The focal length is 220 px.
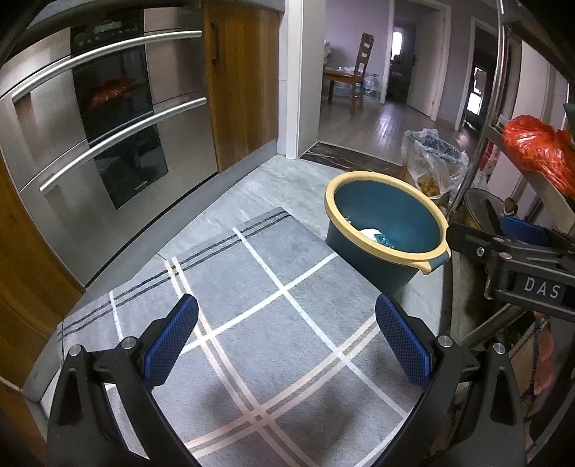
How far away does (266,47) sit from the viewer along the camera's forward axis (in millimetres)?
653

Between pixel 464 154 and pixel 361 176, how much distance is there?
50.2 cm

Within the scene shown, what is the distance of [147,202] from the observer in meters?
0.537

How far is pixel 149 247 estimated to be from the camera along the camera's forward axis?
1.957ft

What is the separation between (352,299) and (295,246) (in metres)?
0.124

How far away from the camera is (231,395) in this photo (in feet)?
0.657

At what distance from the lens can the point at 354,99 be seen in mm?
1715

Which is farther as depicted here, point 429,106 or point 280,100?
point 429,106

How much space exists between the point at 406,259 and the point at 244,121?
29.85 inches

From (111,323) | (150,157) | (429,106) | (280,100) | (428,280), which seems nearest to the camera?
(111,323)

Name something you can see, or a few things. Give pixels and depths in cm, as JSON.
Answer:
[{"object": "blue bucket", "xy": [386, 230], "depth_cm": 53.0}]

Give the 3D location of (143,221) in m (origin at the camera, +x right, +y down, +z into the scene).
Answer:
(-0.405, -0.041, 0.544)

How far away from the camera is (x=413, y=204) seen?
0.446 m

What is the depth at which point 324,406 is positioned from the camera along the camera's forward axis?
0.191 metres

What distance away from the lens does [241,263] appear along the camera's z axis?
0.331m

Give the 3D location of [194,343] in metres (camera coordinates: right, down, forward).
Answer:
(-0.115, 0.138, 0.242)

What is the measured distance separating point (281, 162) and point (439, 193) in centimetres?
73.0

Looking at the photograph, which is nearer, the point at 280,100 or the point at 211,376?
the point at 211,376
